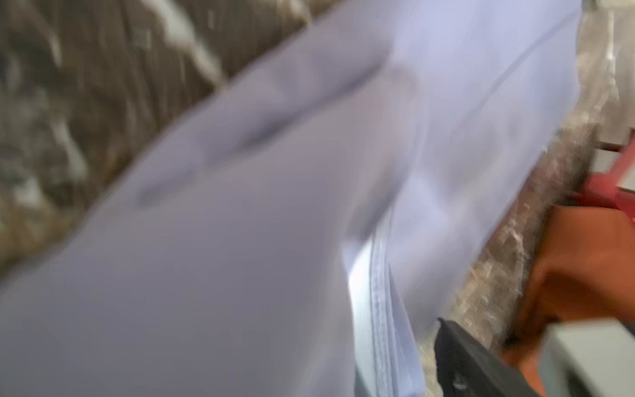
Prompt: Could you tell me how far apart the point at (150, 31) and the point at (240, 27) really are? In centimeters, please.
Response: ~2.5 centimeters

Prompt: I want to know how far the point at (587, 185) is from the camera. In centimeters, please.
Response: About 41.6 centimeters from the camera.

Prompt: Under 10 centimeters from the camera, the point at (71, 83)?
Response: Yes.

